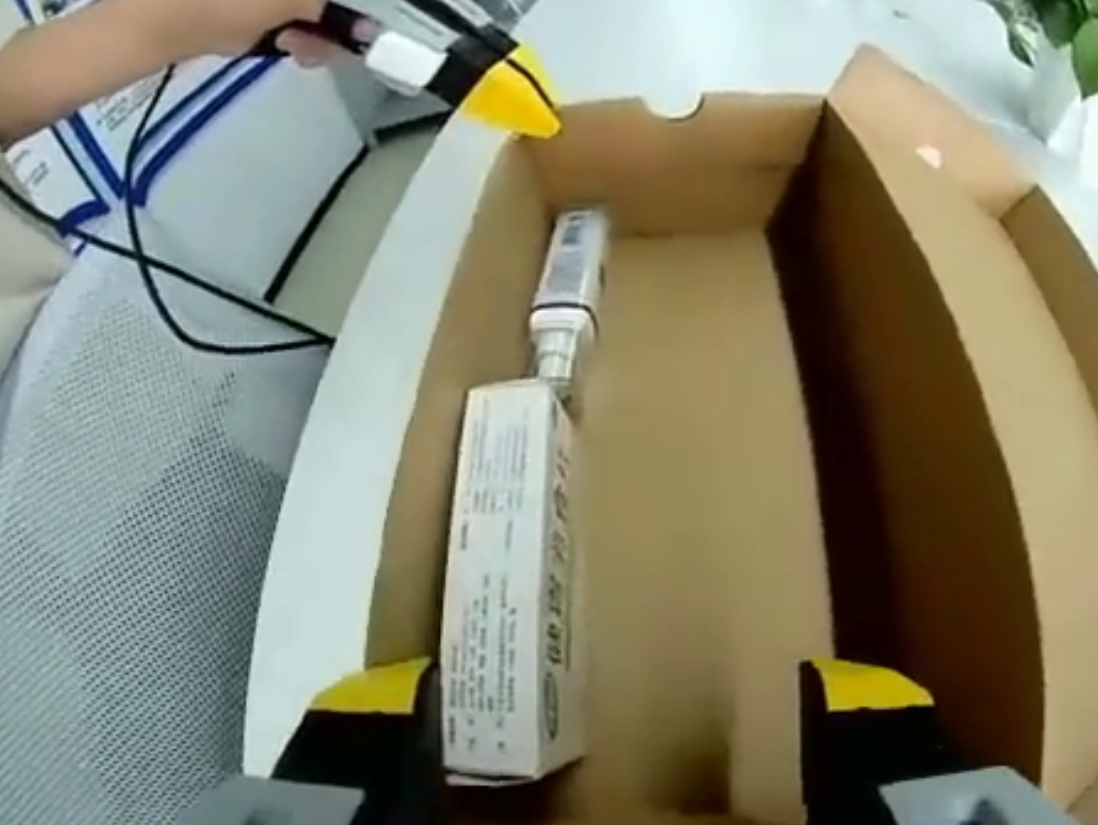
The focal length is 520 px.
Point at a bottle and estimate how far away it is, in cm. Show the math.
Position in the image: (565, 301)
Opposite edges: (534, 299), (595, 308)
Size in pixels = √((595 - 534)² + (308 - 299)²) = 62 px
True size ≈ 2.8 cm
Depth = focal length × true size / size in pixels = 520 × 2.8 / 62 = 23.5 cm
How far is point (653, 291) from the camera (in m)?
0.257
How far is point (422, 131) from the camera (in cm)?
202.7
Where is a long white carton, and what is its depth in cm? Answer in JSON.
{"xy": [510, 661], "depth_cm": 12.1}
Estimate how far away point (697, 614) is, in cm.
18.1
